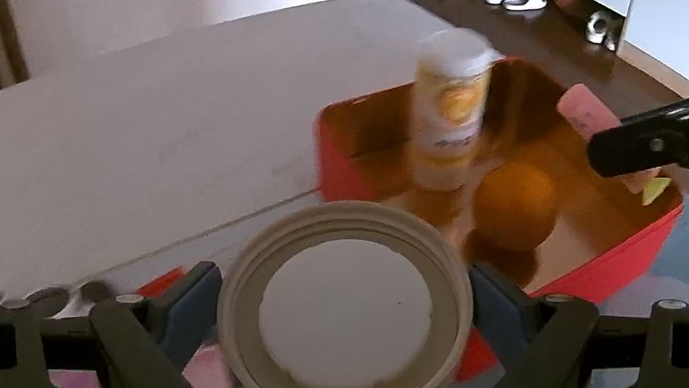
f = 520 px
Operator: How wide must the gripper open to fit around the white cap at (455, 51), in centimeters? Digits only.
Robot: 4.8
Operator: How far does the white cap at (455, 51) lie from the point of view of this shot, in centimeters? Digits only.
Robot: 30.5
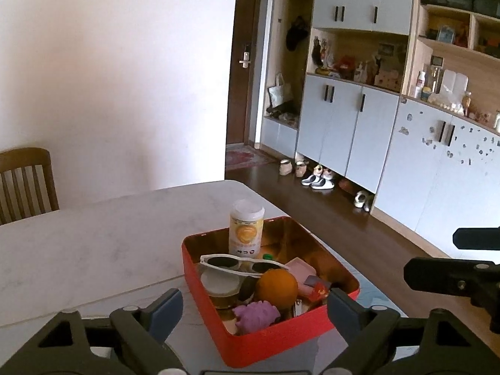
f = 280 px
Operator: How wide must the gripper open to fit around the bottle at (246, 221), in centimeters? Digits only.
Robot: 4.3
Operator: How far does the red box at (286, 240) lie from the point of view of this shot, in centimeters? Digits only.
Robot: 48.0
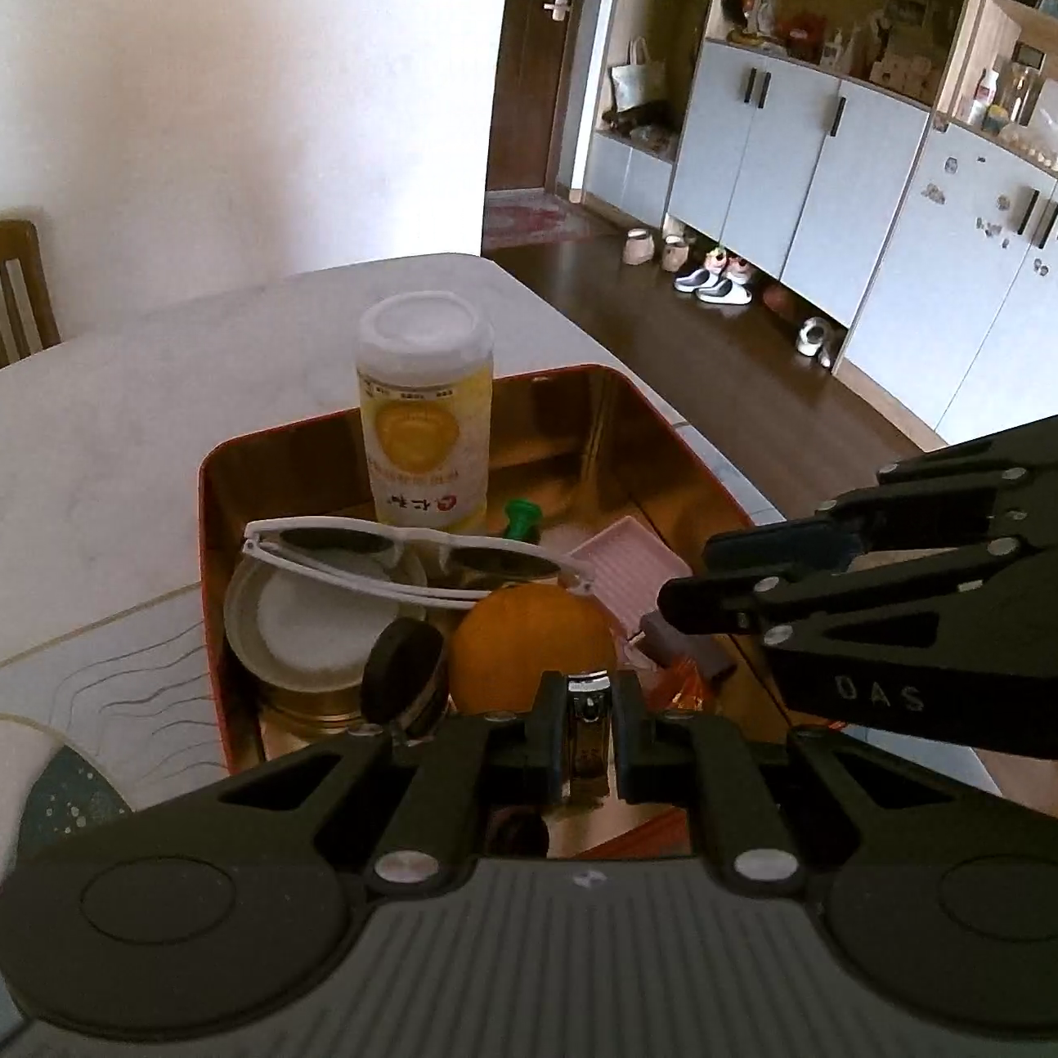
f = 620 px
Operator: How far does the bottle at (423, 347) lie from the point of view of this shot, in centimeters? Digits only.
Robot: 17.0
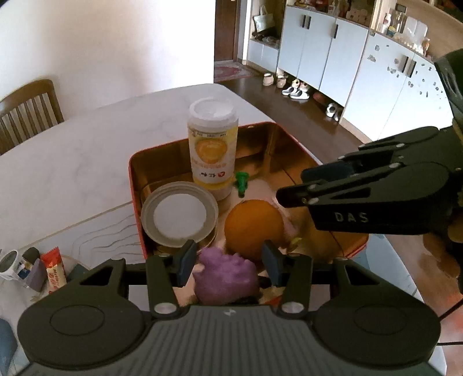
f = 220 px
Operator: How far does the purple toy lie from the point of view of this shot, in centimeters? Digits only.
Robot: 14.5
